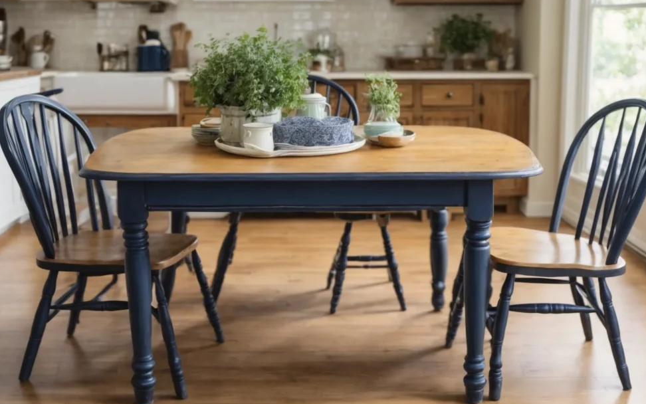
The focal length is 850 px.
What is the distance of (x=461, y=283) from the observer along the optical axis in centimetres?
302

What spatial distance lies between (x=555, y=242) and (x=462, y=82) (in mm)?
2698

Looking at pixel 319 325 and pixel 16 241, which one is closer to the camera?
pixel 319 325

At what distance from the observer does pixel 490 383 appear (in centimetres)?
264

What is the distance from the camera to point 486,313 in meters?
2.71

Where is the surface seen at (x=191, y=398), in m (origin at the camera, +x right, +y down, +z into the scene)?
(-0.42, 0.62, 2.67)

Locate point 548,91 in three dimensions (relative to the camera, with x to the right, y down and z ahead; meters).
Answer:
(1.42, -0.69, 5.33)

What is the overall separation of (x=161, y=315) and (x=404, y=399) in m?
0.81

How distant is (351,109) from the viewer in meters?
3.80

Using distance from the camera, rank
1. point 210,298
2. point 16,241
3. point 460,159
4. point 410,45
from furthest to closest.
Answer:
point 410,45, point 16,241, point 210,298, point 460,159

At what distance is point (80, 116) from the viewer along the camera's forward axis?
5585mm

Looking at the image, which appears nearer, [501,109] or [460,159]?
[460,159]

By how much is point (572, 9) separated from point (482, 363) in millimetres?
3152

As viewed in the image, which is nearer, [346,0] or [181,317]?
[181,317]

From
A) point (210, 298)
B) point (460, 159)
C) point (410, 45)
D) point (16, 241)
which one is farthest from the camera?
point (410, 45)

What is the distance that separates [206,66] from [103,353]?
3.61ft

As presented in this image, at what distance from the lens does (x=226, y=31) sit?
596cm

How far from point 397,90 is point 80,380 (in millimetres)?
3142

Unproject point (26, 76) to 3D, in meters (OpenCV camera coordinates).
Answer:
(-1.77, -0.75, 5.05)

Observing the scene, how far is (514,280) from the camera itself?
8.85 feet

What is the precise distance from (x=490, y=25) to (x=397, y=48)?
26.4 inches

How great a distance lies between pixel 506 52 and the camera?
582 centimetres

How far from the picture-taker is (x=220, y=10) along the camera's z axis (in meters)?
5.96
